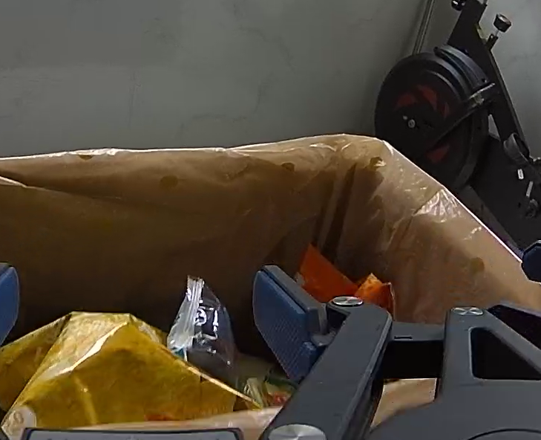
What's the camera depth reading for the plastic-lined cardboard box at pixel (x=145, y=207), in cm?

33.4 cm

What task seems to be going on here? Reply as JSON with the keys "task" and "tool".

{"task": "picking items out of or placing them into a bin", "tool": "gripper"}

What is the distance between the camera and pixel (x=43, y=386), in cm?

21.0 cm

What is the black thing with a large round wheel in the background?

It looks like an exercise bike

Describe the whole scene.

A dark gripper with blue pads reaches into a large brown container with a shiny plastic lining, which holds several colourful packages. Behind it is a plain grey wall, with a piece of black equipment that has a round wheel standing to the right.

